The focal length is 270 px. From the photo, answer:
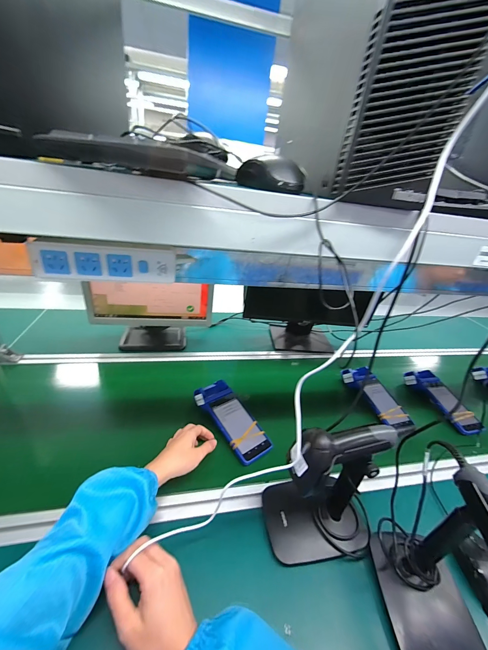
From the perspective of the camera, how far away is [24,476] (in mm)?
886

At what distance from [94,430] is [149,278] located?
32.31 inches

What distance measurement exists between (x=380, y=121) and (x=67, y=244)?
0.401m

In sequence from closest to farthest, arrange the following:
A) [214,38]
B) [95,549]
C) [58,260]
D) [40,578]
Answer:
[40,578] < [95,549] < [58,260] < [214,38]

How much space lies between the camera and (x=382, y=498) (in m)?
0.522

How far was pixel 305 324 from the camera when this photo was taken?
38.96 inches

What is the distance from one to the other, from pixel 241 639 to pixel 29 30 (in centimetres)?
68.1

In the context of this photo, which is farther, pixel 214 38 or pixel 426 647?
pixel 214 38

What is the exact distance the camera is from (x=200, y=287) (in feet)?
2.742

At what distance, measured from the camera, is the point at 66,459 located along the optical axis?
3.384ft

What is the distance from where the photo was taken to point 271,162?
0.960 feet

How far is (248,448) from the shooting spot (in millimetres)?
571

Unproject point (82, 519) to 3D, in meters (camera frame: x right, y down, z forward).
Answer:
(-0.204, 0.246, 0.339)

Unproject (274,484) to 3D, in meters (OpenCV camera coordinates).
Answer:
(0.057, 0.303, 0.508)

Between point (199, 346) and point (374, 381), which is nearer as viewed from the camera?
point (374, 381)

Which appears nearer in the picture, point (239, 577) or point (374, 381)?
point (239, 577)

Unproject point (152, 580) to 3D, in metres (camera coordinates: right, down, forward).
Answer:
(-0.111, 0.311, 0.325)

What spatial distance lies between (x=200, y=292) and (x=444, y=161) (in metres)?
0.686

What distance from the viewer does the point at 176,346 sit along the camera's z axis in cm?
87.3

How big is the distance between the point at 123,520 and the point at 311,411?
2.157ft

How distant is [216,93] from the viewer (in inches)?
52.17

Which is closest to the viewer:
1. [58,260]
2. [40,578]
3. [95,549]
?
[40,578]

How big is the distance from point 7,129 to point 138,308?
628 mm
